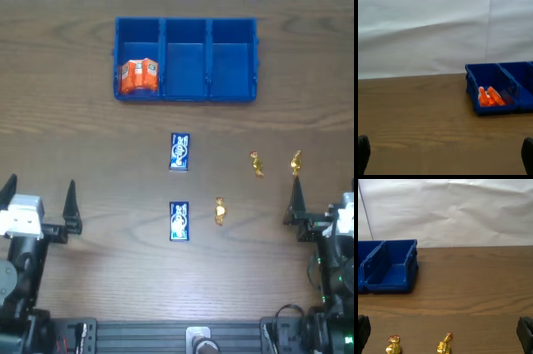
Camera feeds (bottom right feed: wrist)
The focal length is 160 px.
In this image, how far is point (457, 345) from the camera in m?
0.26

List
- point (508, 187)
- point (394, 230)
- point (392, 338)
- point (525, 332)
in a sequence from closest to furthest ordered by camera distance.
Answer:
point (525, 332)
point (392, 338)
point (508, 187)
point (394, 230)

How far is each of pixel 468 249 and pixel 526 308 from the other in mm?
321

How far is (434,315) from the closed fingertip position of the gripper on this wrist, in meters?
0.23

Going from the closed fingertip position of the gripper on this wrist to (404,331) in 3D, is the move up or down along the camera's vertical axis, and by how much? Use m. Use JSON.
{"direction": "down", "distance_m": 0.087}

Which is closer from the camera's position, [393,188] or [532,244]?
[393,188]

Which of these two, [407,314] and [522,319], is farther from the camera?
[407,314]

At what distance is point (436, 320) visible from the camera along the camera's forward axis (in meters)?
0.31

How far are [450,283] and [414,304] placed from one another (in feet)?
0.36

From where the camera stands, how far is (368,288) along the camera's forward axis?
14.04 inches

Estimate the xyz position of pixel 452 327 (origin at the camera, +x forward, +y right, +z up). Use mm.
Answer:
(294, 13, -112)

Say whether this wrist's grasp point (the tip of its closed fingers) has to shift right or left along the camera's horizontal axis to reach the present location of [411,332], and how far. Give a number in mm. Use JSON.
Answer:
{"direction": "left", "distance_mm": 62}

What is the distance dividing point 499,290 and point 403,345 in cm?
24.5

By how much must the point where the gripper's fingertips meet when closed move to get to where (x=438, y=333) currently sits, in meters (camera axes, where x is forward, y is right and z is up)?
(0.183, -0.013, -0.088)

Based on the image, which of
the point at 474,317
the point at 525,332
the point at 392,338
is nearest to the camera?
the point at 525,332

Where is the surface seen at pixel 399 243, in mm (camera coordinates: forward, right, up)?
(476, -137, 69)

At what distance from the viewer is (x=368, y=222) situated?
0.57 m

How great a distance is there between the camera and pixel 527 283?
0.41 metres

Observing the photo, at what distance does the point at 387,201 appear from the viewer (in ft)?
1.74

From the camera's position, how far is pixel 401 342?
268 millimetres

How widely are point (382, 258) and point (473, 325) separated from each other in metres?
0.30

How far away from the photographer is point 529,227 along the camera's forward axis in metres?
0.57

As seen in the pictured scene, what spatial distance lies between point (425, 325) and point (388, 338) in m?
0.07

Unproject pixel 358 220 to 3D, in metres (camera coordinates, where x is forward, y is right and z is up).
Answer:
(0.564, -0.309, 0.162)

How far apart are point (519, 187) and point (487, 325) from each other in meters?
0.45

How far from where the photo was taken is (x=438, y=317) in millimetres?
316

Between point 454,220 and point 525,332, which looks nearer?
point 525,332
